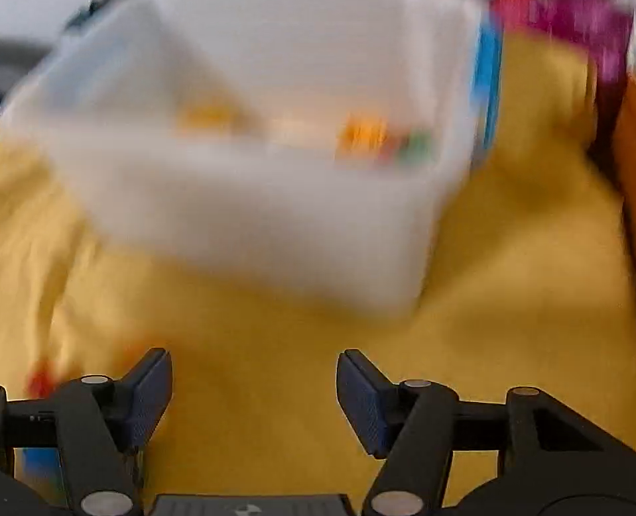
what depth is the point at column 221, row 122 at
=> 40.0 cm.
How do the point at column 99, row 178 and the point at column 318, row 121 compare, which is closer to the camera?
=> The point at column 99, row 178.
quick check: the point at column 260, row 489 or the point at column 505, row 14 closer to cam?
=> The point at column 260, row 489.
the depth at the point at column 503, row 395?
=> 24.6 cm.
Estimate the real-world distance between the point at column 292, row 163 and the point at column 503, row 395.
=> 16.6 cm.
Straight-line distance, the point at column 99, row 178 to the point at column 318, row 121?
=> 18.3 cm.
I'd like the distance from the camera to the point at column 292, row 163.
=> 18.6 cm.
